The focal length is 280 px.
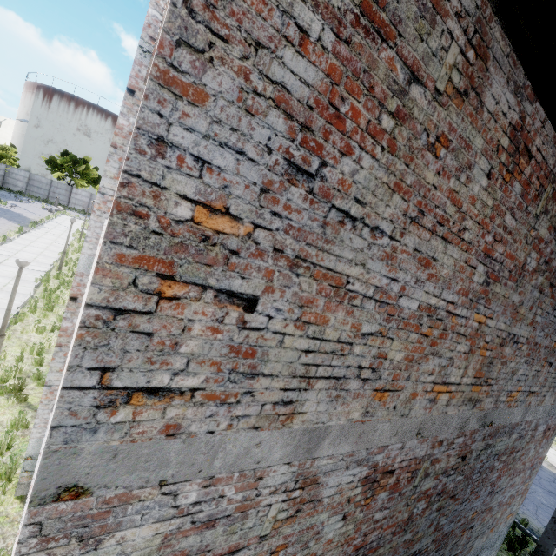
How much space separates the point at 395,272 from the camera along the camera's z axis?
2.13 metres

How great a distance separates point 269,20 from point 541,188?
11.0ft

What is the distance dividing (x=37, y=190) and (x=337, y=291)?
62.8 m

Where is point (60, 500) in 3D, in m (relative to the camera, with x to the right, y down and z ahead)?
(-1.05, 1.07, 1.34)

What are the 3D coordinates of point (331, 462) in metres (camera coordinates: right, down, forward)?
(0.46, 1.59, 2.40)

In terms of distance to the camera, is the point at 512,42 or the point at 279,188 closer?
the point at 279,188

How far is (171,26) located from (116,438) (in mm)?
1837

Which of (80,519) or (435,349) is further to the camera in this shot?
(435,349)

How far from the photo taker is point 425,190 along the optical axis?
204 centimetres

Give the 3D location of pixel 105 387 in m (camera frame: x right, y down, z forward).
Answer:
(-0.81, 0.51, 1.30)

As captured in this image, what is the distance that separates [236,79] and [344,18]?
0.69 meters

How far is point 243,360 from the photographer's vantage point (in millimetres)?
1648

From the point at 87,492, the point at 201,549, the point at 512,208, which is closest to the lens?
the point at 87,492

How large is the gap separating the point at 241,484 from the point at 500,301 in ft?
10.9

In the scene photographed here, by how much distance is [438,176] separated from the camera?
81.7 inches

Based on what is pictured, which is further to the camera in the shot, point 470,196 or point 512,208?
point 512,208

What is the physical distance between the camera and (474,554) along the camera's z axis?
6.18m

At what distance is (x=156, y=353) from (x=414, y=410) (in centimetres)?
273

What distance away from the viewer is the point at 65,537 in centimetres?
140

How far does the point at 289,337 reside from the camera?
178cm

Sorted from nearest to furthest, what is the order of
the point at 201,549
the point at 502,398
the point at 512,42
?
1. the point at 201,549
2. the point at 512,42
3. the point at 502,398

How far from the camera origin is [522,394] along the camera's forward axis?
4680 mm

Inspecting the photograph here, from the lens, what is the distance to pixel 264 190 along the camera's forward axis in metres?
1.43
